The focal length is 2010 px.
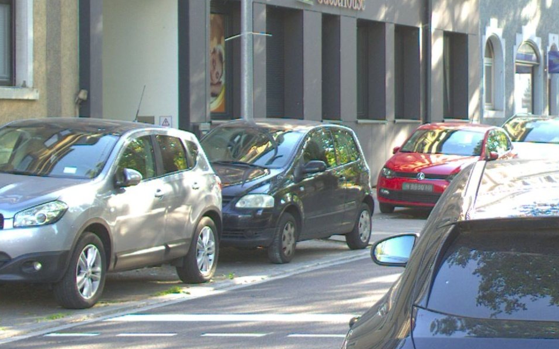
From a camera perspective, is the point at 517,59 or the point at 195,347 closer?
the point at 195,347

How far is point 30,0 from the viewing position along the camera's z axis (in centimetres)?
2627

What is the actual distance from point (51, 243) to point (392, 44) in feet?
80.0

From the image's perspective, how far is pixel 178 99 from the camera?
30.9 meters

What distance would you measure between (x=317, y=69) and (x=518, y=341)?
101ft

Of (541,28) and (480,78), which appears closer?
(480,78)

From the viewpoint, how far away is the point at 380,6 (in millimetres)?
39066

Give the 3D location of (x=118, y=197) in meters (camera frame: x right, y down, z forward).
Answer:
(-1.40, 0.20, 17.58)

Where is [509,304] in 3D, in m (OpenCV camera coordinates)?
(0.61, 0.34, 5.28)

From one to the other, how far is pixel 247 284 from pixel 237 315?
10.7ft

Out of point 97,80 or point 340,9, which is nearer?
point 97,80

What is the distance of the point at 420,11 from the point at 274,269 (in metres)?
20.8

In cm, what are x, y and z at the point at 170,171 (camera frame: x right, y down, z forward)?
(-102, -3, 1887)

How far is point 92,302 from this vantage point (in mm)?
17230

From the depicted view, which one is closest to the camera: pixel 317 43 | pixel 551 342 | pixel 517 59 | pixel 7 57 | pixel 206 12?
pixel 551 342

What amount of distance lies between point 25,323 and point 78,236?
0.97 m

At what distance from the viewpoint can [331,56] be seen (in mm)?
36373

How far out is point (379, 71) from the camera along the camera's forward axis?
4066cm

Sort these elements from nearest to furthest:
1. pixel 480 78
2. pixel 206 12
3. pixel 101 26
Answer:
pixel 101 26 → pixel 206 12 → pixel 480 78

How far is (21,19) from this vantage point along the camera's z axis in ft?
85.8

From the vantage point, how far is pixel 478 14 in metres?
45.7

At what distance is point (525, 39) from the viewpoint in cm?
5061

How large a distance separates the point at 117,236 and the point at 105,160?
2552 millimetres
